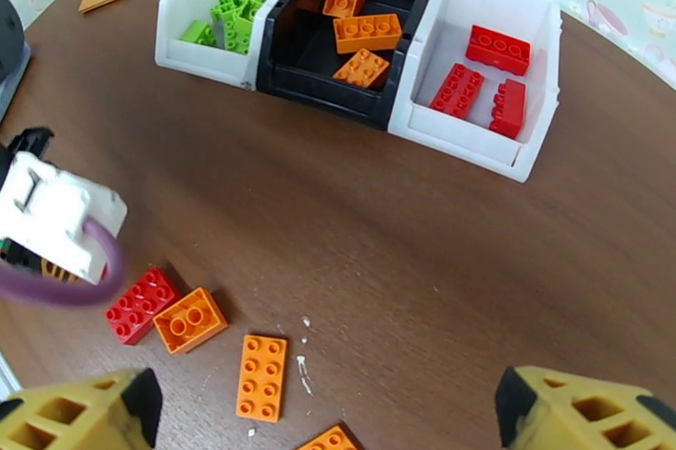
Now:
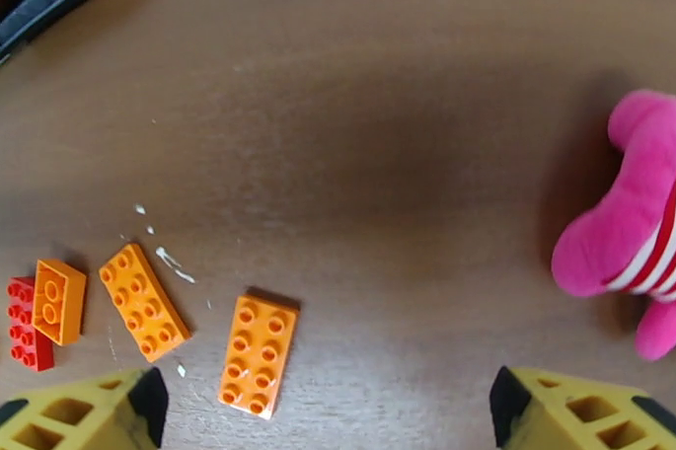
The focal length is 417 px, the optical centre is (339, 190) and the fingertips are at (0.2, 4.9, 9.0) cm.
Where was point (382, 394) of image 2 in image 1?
out of view
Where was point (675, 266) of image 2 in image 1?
out of view
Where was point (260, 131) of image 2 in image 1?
[421, 342]
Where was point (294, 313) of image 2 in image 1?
out of view
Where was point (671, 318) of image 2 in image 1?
out of view
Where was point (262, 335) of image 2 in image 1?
out of view
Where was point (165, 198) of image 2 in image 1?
[330, 330]
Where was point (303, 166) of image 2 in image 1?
[429, 381]
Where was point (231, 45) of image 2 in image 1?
[442, 270]
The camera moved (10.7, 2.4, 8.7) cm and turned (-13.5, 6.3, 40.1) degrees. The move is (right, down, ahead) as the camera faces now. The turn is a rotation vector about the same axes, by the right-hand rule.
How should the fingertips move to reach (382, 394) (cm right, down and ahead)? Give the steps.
Match in image 1: out of view, so can't triangulate
Estimated depth ≈ 19.6 cm
Right of the camera ≈ 2.3 cm
Down from the camera ≈ 10.6 cm
Offset = (right, down, depth) − fingertips = (2.3, 10.6, 19.6) − (0.2, 4.9, 9.0) = (2.1, 5.7, 10.6) cm
Would closing now pinch that exact spot? no
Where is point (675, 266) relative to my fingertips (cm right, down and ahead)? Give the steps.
Match in image 1: out of view, so can't triangulate
Estimated depth ≈ 13.0 cm
Right of the camera ≈ 14.9 cm
Down from the camera ≈ 3.4 cm
Offset = (right, down, depth) − fingertips = (14.9, 3.4, 13.0) − (0.2, 4.9, 9.0) = (14.7, -1.5, 4.0) cm
Would closing now pinch that exact spot? no
